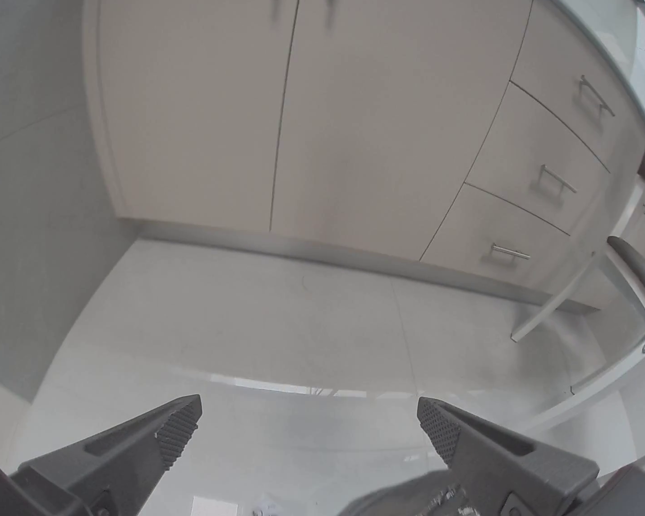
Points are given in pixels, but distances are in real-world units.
Find the distance between pixel (513, 234) and pixel (100, 379). Roughly is fine. -> 39 inches
which of pixel (297, 379) and pixel (364, 310) does the camera see from farther away -> Pixel (364, 310)
If I'm looking through this camera, how far away is pixel (513, 234)? Roughly is fine. -> 20 inches
Distance of pixel (260, 139) from camera < 38 inches? -> Yes
What's the camera's distance to pixel (100, 379)? Roughly is fine. -> 11 inches
How far is pixel (297, 379) located from pixel (468, 101)? Roughly is fine. -> 23 inches
